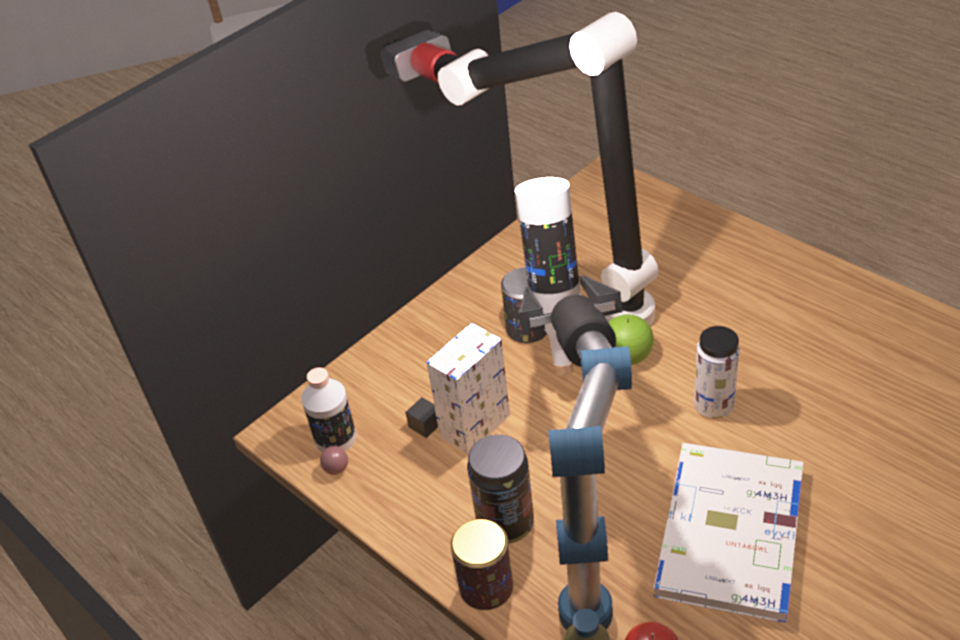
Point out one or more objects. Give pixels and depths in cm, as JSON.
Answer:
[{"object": "cube", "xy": [422, 417], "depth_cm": 165.8}, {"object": "bottle", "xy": [328, 411], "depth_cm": 160.6}]

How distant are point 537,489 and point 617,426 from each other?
167 millimetres

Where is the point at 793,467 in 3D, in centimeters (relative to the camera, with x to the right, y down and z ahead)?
(44.4, 20.9, 154.5)

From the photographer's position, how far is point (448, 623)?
232.6cm

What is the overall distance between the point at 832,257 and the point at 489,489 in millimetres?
815

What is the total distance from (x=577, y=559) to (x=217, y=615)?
4.424 ft

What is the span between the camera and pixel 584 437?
3.946 feet

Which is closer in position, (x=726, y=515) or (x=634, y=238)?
(x=726, y=515)

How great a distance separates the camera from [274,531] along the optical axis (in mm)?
2343

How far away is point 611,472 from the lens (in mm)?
1597

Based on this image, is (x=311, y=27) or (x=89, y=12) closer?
(x=311, y=27)

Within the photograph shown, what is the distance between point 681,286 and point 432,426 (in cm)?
50.9

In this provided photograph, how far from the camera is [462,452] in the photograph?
1651mm

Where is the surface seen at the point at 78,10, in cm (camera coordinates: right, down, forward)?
(-146.4, -112.8, 397.8)

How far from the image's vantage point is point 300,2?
1783 mm

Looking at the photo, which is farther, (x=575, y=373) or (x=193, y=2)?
(x=193, y=2)

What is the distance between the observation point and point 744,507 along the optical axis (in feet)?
4.935

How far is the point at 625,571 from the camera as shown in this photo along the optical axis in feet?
4.841
